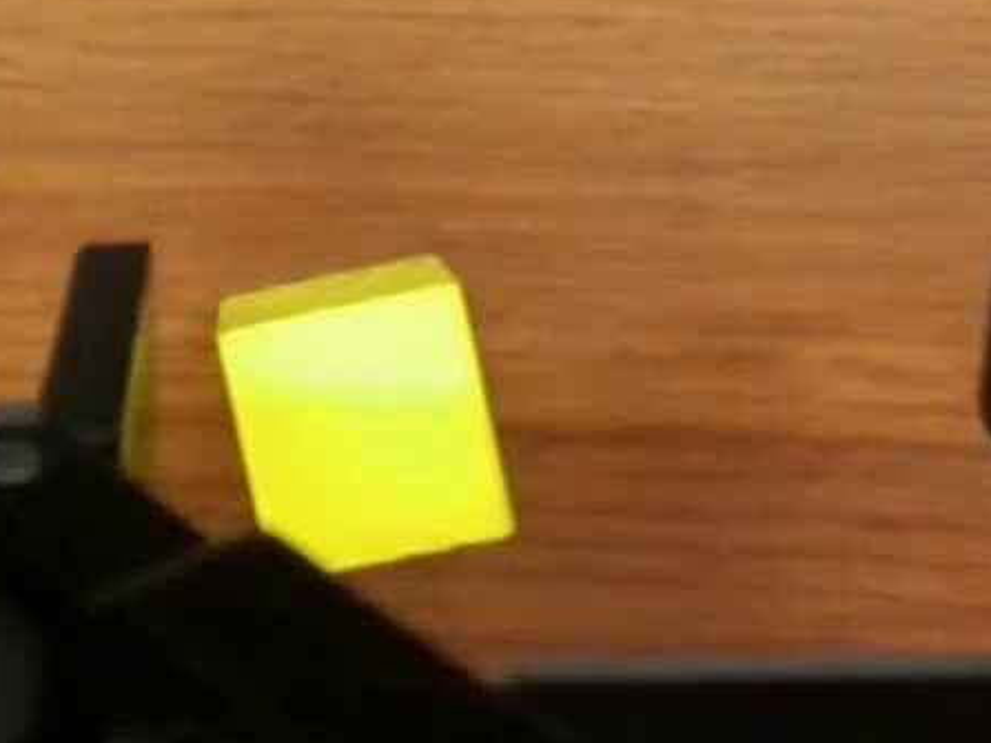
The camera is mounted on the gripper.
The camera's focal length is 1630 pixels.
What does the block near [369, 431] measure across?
0.033 m.
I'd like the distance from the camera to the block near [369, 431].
0.206 m.
